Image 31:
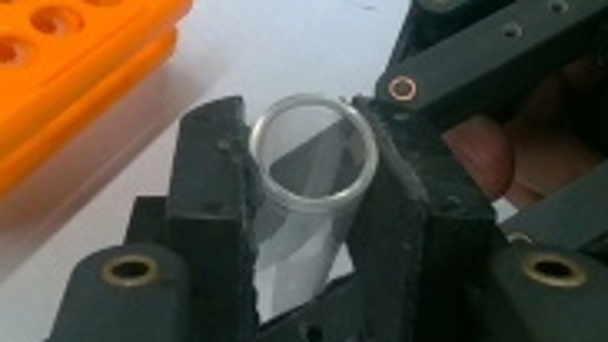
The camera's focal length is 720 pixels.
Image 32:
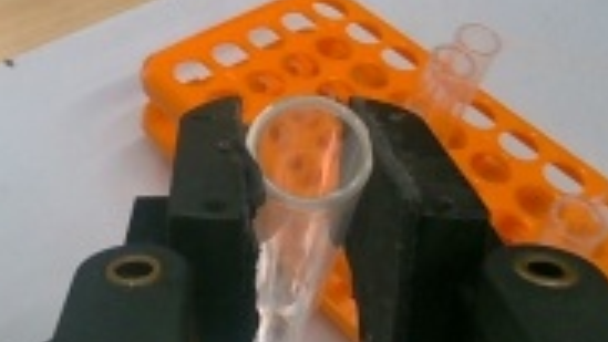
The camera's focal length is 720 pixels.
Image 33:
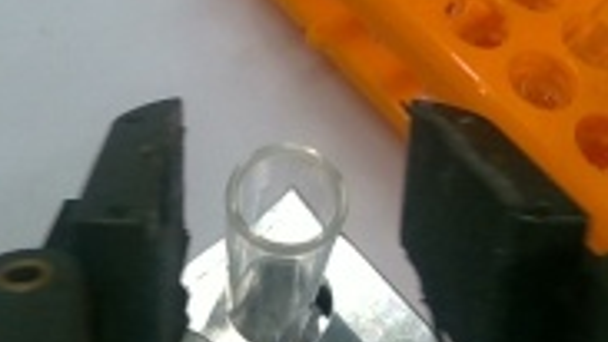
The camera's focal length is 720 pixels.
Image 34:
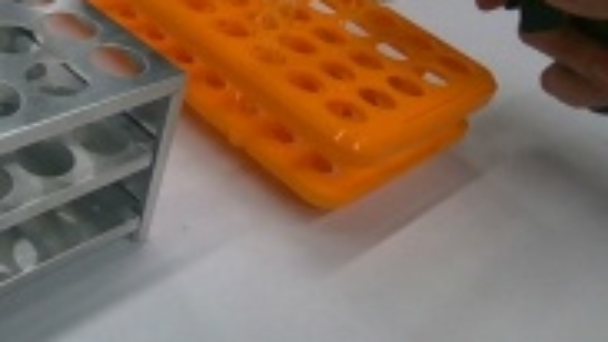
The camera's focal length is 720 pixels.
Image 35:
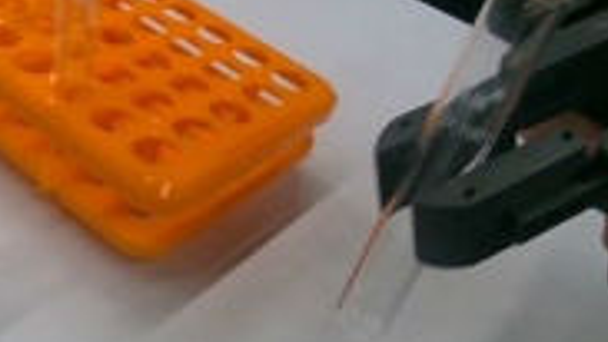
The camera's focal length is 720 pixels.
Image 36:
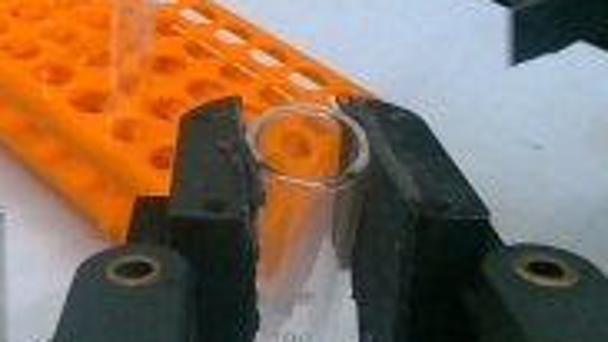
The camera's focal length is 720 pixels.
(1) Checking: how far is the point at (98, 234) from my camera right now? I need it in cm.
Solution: The distance between the camera and the point at (98, 234) comes out to 29.2 cm.
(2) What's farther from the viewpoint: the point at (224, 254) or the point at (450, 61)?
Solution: Of the point at (224, 254) and the point at (450, 61), the one sitting further away is the point at (450, 61).
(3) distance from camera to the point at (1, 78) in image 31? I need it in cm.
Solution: Measured from the camera, the point at (1, 78) in image 31 is 20.2 cm away.
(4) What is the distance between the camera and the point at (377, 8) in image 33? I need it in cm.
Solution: The depth of the point at (377, 8) in image 33 is 19.5 cm.
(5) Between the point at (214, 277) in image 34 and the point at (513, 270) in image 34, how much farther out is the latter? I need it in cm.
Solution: The additional distance from the camera to the point at (513, 270) in image 34, beyond the point at (214, 277) in image 34, is 6.1 cm.
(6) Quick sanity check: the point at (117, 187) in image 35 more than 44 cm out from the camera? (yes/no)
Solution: no
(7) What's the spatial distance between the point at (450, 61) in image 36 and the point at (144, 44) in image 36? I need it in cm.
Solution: The direct distance between the point at (450, 61) in image 36 and the point at (144, 44) in image 36 works out to 27.4 cm.
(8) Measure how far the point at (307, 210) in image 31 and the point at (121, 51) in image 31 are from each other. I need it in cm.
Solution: The estimated distance from the point at (121, 51) in image 31 to the point at (307, 210) in image 31 is 15.9 cm.
